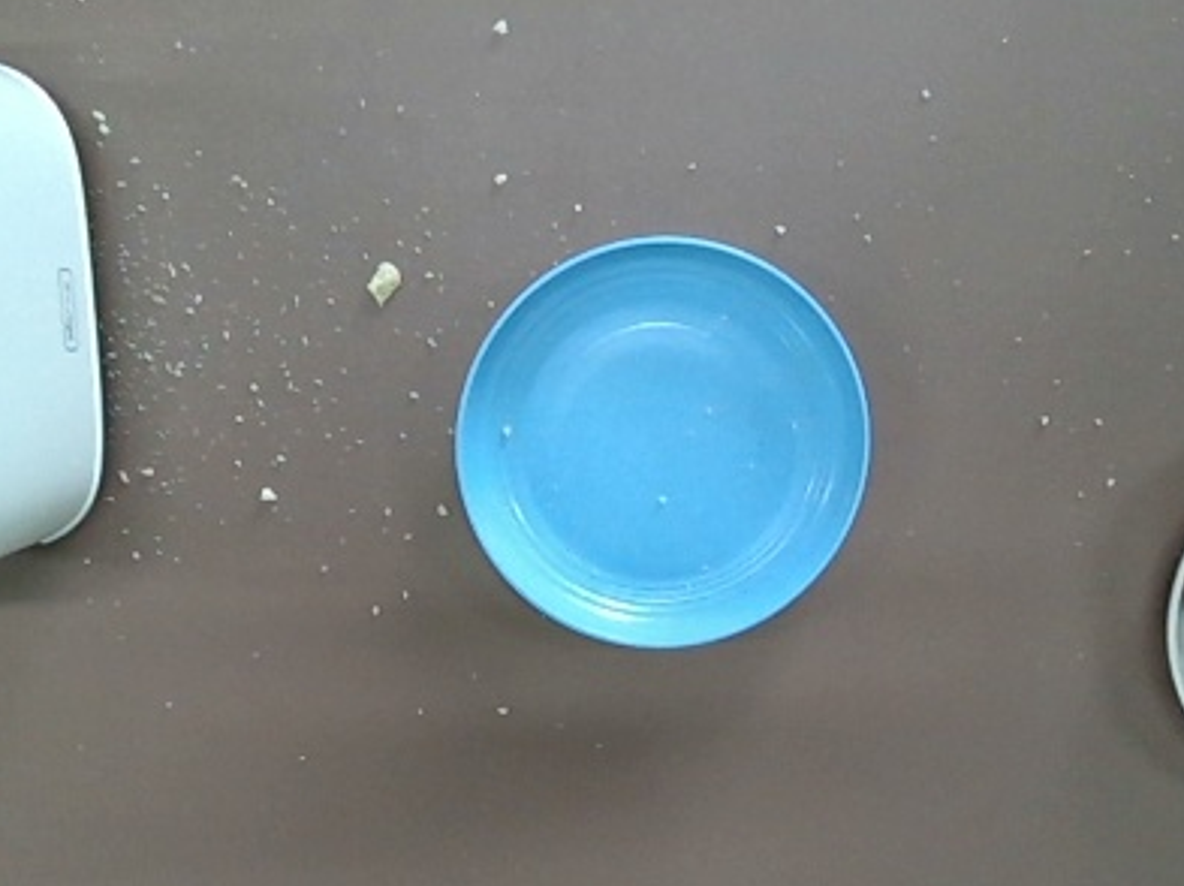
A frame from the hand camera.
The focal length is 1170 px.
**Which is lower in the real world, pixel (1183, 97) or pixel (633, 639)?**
pixel (1183, 97)

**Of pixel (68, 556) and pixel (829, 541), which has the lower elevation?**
pixel (68, 556)

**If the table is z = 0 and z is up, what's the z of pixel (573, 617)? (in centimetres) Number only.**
2.1

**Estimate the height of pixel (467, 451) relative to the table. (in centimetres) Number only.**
2.2

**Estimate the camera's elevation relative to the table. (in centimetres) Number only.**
58.1

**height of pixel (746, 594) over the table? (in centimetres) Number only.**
1.7

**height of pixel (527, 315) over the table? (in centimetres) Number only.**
2.0

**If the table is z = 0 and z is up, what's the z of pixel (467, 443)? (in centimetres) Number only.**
2.2

